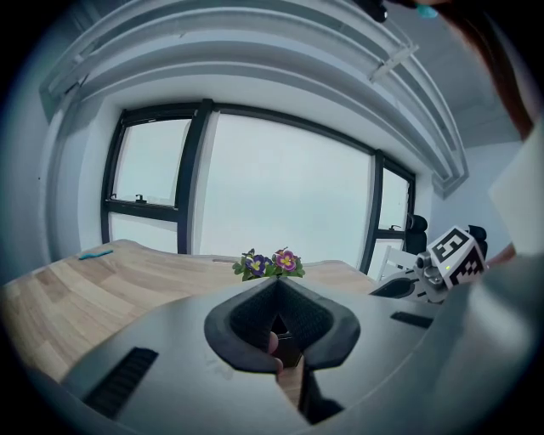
Quick one: depth of point (232, 132)? 85.4 cm
What's the depth of point (370, 135) in this frame? 86.1 cm
Please compare point (297, 149) and point (178, 207) and say which is nearer to the camera. point (178, 207)
From the viewpoint of this shot, is point (268, 194) under 200 cm away? yes
Please report the distance between the lens and point (355, 127). 81.9 cm
What's the depth to point (180, 199)? 74.0 cm
